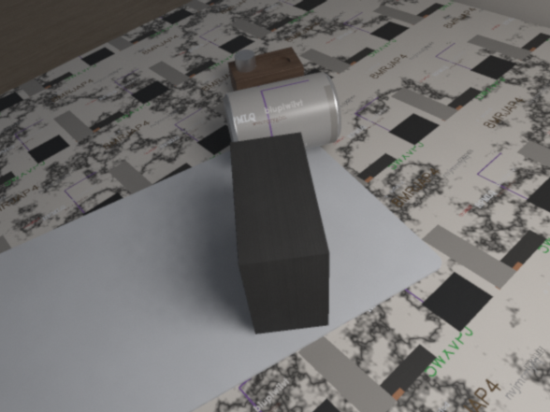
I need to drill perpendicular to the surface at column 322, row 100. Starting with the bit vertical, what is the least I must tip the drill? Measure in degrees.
40
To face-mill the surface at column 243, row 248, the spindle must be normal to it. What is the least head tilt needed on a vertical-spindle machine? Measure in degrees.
0
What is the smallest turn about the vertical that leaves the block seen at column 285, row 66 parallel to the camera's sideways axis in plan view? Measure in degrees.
16
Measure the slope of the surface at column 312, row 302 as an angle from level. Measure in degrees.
90
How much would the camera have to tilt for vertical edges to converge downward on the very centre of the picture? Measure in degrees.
43
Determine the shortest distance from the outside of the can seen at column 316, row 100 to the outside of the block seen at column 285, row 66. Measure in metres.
0.06
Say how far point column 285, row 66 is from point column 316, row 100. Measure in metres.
0.13
